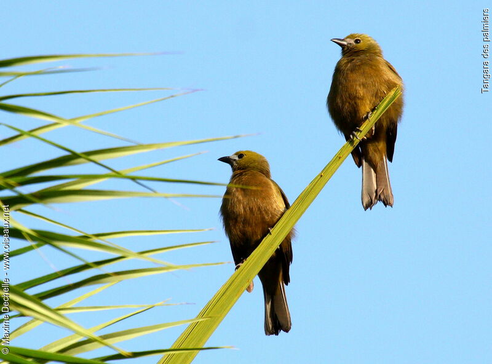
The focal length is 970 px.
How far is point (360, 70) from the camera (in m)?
0.899
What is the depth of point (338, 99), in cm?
90.1
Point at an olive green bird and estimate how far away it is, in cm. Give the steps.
Pixel: (253, 226)
Opposite edges: (240, 150), (279, 331)
Size in pixels = √((279 − 240)² + (331 − 150)²) = 185 px
Actual size ≈ 16.5 cm
Depth = focal length × actual size ÷ size in pixels = 970 × 16.5 ÷ 185 = 86.5 cm
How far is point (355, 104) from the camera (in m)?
0.888
